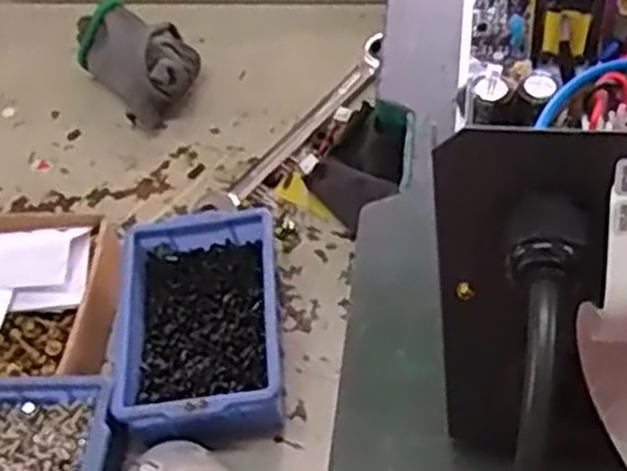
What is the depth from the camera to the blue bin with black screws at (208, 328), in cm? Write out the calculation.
Edges: (210, 212), (208, 447)
Real size parallel to the image plane ≈ 15.0 cm
Apparent size = √((210 − 208)² + (447 − 212)²) = 235 px
Focal length ≈ 850 px
Distance from the camera = focal length × real size / apparent size = 850 × 15.0 / 235 = 54.3 cm
